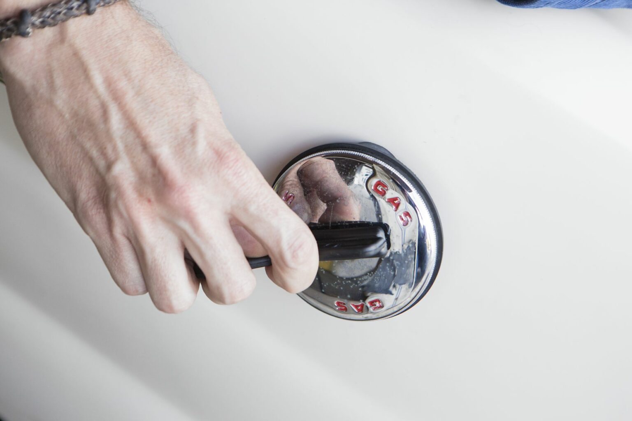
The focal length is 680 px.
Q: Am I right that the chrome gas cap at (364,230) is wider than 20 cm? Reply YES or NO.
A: NO
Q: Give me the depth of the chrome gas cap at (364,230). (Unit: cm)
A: 33.9
